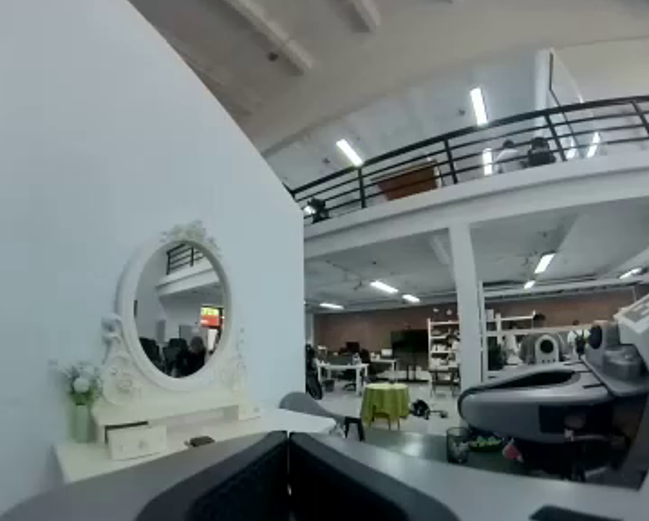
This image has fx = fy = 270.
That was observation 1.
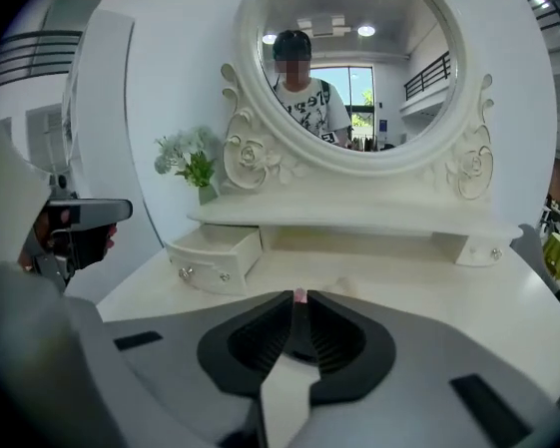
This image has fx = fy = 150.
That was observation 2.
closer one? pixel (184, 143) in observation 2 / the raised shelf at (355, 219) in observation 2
The raised shelf at (355, 219) in observation 2
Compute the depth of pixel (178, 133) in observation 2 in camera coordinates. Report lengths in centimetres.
Approximately 26cm
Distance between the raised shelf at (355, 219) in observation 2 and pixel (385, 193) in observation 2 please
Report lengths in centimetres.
Approximately 13cm
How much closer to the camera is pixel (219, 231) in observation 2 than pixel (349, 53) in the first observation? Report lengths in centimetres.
356cm
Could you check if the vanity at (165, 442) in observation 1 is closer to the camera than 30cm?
Nope
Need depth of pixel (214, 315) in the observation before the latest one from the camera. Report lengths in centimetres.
Approximately 117cm
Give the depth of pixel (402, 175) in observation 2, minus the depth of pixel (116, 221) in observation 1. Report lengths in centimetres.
-61cm
